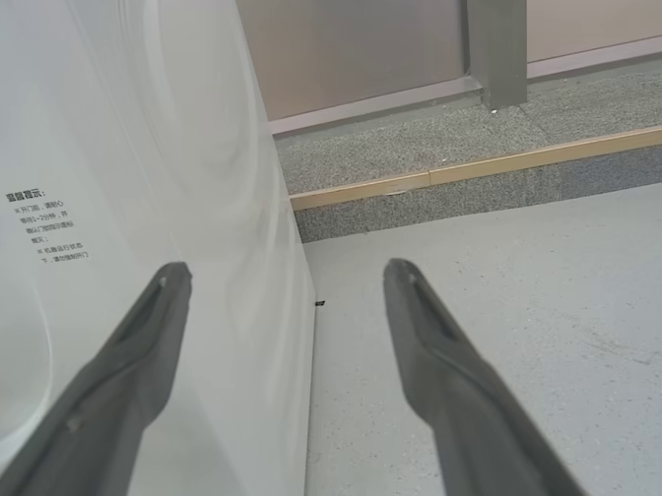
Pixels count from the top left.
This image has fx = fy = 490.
is the spot at pixel (162, 450) closer than 700 mm to the camera
Return a boolean.
True
what depth is the spot at pixel (23, 280) at
A rough figure will do. Answer in a sentence.
The spot at pixel (23, 280) sits about 298 mm away.
Distance of the spot at pixel (538, 29) from the lens? A rough figure will do. Tell me briefly.
About 1081 mm.
Check if the spot at pixel (136, 68) is closer to camera than the spot at pixel (219, 3). Return a boolean.
True
From where this photo was taken, how far away is the spot at pixel (366, 37)? A rough figure will do. Answer in a sentence.
It's 1098 mm away.
Depth to the spot at pixel (479, 166), please. A rough figure will do. Answer in a sentence.
I'd estimate 945 mm.
